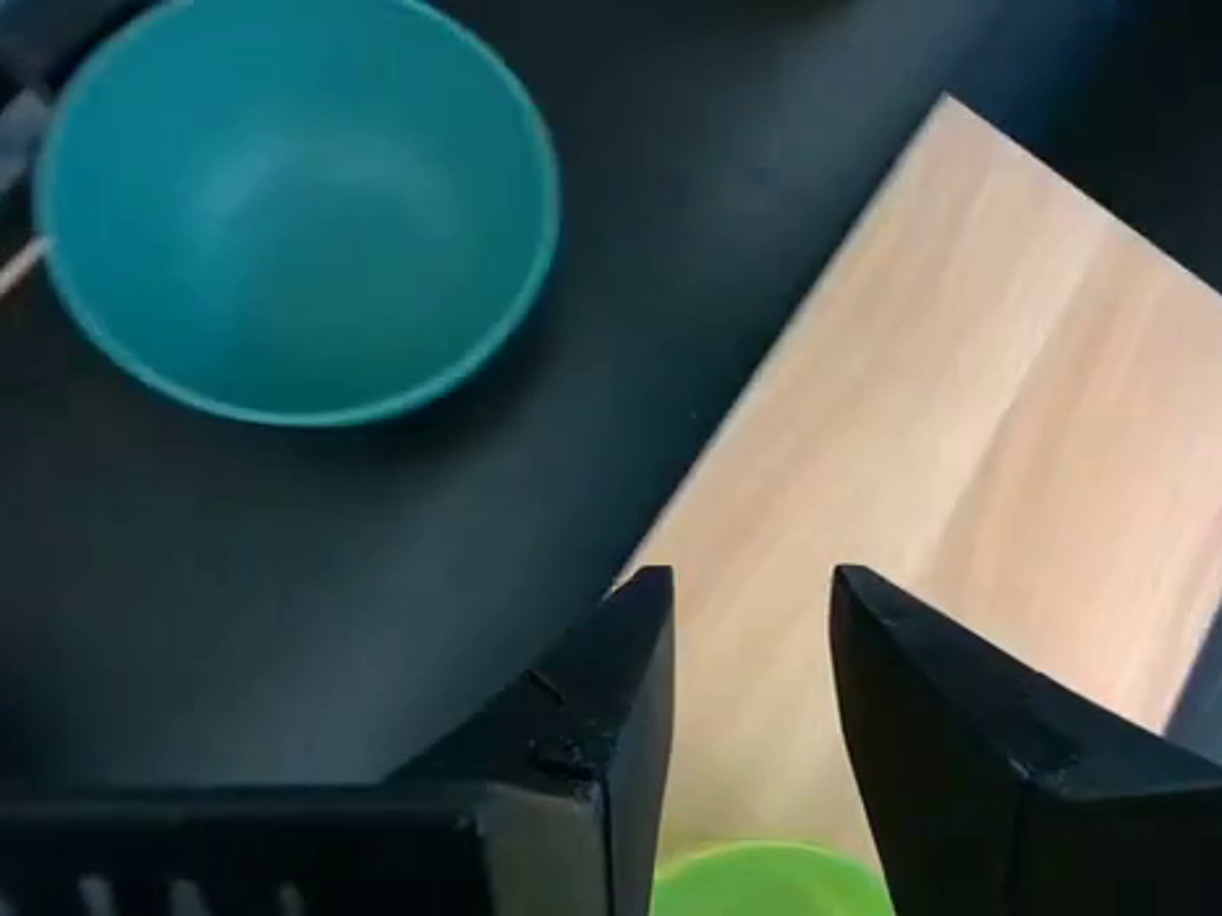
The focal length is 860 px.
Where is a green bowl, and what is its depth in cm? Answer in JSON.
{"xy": [296, 174], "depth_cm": 31.5}
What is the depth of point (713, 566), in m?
0.292
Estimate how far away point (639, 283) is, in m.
0.352
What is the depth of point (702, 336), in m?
0.353
